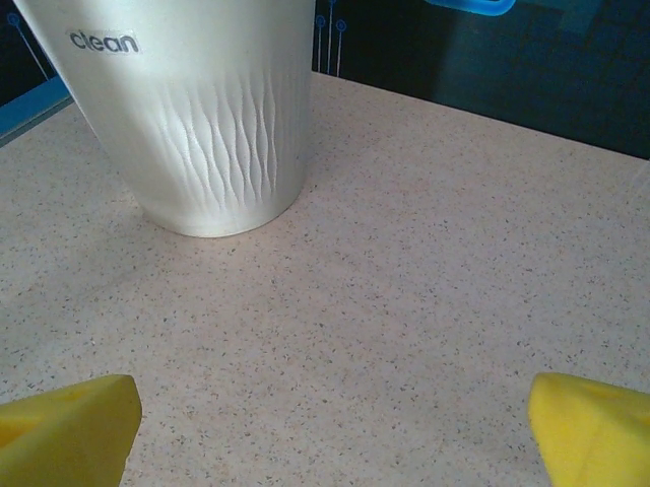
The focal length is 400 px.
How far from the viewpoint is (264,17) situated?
0.274m

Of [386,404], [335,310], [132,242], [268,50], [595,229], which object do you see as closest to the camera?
[268,50]

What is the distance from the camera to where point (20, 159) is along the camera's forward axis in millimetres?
536

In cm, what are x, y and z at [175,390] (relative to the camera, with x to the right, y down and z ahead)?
(-13.4, 12.7, 35.1)

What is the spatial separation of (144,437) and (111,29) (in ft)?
1.013

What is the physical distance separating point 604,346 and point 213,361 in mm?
380

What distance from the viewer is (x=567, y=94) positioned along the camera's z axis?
0.562 m

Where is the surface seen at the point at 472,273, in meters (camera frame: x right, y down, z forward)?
(0.162, 0.029, 0.439)

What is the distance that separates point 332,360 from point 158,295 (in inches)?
7.53

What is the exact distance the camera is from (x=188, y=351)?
373 millimetres

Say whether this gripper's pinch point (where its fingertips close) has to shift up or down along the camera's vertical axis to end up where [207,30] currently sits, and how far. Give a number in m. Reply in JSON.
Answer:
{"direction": "up", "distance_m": 0.183}

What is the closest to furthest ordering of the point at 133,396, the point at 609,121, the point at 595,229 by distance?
the point at 133,396 → the point at 595,229 → the point at 609,121

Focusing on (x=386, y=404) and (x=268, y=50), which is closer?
(x=268, y=50)

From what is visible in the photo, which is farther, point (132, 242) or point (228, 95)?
point (132, 242)

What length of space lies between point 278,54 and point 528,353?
1.154ft

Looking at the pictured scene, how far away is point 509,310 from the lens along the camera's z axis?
0.411 m

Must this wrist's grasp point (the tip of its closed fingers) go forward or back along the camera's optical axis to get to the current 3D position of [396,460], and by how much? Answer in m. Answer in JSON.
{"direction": "forward", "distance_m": 0.228}

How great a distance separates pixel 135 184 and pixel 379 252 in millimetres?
270

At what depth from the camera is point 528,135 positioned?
23.77 inches

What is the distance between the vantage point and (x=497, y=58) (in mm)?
567

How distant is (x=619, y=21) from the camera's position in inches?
19.04

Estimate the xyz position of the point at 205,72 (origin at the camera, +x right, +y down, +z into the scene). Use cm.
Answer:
(-9.0, -13.1, 29.6)

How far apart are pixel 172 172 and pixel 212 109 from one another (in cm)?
8.4

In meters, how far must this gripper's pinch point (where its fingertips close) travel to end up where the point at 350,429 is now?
0.270

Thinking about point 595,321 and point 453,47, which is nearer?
point 595,321

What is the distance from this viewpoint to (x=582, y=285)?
43.3cm

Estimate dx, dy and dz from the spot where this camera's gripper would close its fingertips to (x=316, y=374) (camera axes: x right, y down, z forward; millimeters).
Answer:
(-11, 82, 270)
